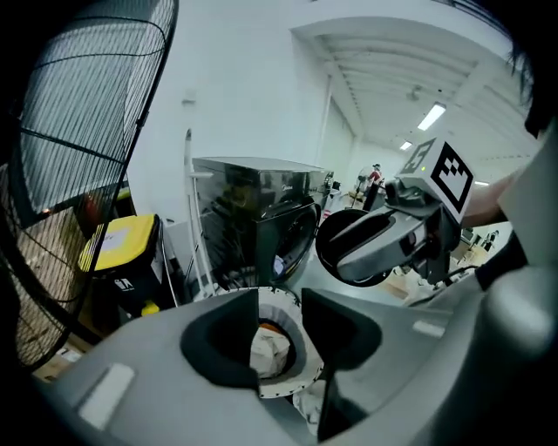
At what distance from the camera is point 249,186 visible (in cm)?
32.1

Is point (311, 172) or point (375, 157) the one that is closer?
point (311, 172)

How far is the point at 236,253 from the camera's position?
49.4 cm

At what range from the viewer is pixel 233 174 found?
1.150 feet

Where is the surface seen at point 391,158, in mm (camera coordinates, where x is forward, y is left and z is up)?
(3941, -4342, 2593)

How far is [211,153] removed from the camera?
2.647ft

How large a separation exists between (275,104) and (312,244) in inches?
52.01

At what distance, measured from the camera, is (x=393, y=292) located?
3.428 ft

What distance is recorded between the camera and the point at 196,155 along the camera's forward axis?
0.731 meters

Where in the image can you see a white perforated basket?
(308, 383)

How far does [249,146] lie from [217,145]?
1.006 feet

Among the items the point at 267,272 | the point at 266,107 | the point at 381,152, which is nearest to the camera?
the point at 267,272

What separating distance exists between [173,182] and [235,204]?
65.1 centimetres

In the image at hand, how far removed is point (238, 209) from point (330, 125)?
9.924ft

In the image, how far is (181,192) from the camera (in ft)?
2.457

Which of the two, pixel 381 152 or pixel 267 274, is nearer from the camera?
pixel 267 274

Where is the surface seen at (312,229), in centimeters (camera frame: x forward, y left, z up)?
(81.2, -20.2, -3.0)

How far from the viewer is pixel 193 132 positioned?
64.1 centimetres

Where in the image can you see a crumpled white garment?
(268, 350)
